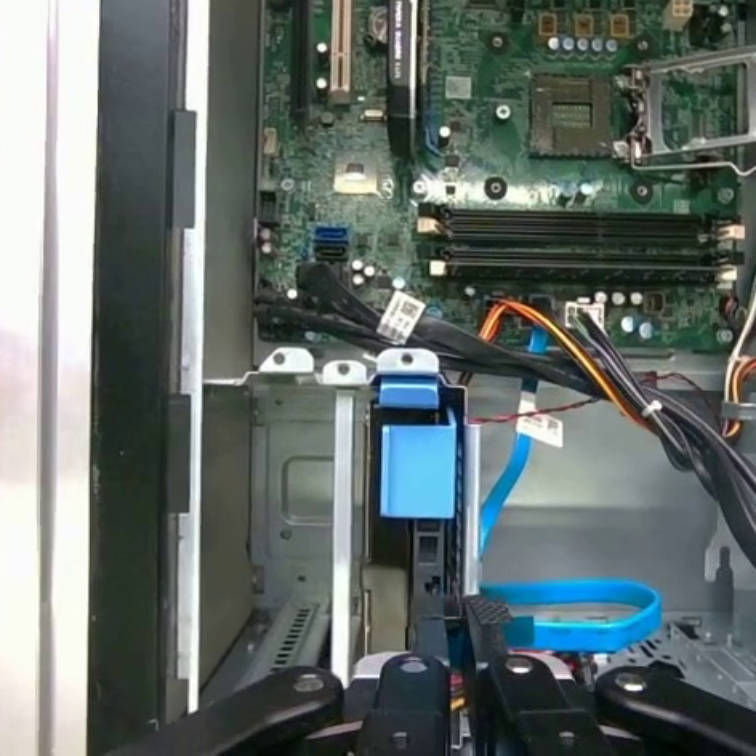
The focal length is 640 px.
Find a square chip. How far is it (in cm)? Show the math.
Pixel: (569, 103)
Endpoints: (530, 115), (611, 115)
Span in pixels = 611 - 530 = 81 px
Real span ~ 4.1 cm
Distance = focal length * real span / span in pixels = 640 * 4.1 / 81 = 32.4 cm
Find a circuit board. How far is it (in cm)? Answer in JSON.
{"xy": [519, 106], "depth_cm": 32.2}
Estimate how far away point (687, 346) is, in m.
0.325
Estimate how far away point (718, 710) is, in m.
0.103
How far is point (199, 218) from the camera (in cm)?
17.1
